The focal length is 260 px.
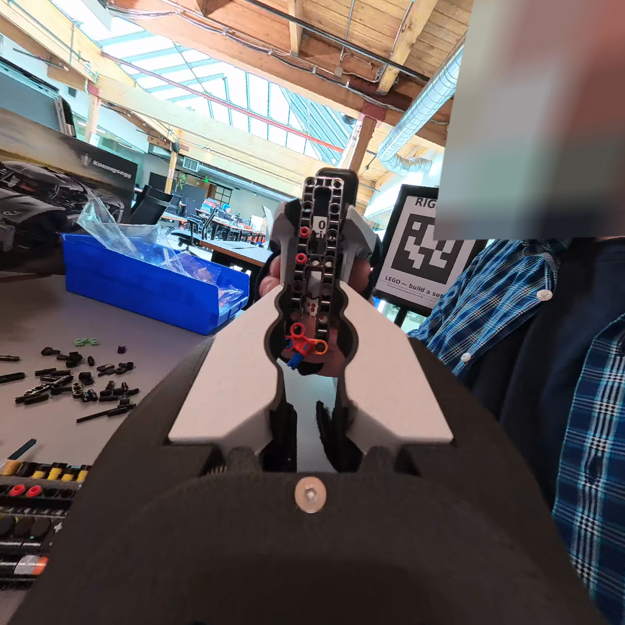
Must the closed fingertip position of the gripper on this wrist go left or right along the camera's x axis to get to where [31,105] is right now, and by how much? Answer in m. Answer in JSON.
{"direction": "left", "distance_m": 0.651}

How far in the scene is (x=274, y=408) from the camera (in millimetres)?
70

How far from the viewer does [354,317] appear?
0.340 feet

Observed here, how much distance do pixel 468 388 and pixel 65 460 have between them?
357 millimetres

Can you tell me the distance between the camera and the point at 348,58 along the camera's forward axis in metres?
3.48

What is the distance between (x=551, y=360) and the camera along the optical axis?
20.5 cm

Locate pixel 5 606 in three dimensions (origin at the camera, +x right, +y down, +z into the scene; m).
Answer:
(-0.157, 0.151, 0.134)

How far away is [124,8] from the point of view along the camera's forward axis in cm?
334.3

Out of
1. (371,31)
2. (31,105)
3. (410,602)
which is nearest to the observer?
(410,602)

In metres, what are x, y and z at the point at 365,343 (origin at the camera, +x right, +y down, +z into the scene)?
(0.018, 0.011, 0.091)

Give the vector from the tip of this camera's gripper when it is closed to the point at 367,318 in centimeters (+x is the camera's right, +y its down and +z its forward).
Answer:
(2.1, 1.8, -4.9)

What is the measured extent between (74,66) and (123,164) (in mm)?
6757

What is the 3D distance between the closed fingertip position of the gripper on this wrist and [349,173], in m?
0.17

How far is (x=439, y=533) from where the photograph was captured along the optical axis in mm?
44

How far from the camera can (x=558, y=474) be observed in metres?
0.17

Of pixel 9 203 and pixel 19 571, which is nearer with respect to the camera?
pixel 19 571

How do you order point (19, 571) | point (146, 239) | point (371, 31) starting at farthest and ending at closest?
point (371, 31), point (146, 239), point (19, 571)

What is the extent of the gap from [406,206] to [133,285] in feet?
2.16

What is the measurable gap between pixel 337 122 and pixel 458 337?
5.44 metres

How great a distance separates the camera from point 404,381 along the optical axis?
3.04 inches

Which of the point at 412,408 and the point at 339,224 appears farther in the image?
the point at 339,224

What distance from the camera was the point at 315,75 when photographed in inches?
140.54

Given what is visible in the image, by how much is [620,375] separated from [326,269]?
7.71 inches

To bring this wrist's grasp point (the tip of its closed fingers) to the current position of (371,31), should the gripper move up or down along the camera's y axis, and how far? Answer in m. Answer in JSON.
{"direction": "up", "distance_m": 3.233}

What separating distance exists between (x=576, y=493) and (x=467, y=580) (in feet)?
0.63

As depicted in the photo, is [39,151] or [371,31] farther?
[371,31]

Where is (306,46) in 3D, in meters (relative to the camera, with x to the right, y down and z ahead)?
(-0.079, -3.503, 3.452)
